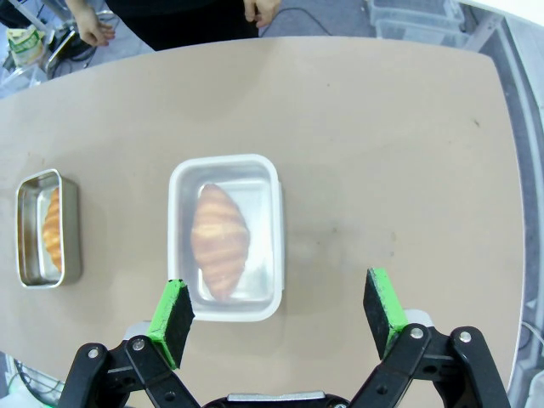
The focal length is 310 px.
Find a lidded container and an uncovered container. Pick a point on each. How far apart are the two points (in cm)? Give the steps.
Lidded container: at (226, 238), depth ≈ 36.1 cm
Uncovered container: at (48, 228), depth ≈ 39.2 cm
Gap across the image ≈ 29.1 cm
Depth gap = 39.2 - 36.1 = 3.1 cm
Total distance = √(gap across the image² + depth gap²) = √(29.1² + 3.1²) = 29.3 cm
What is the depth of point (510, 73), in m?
1.249
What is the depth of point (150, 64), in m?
0.461
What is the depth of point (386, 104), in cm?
40.2
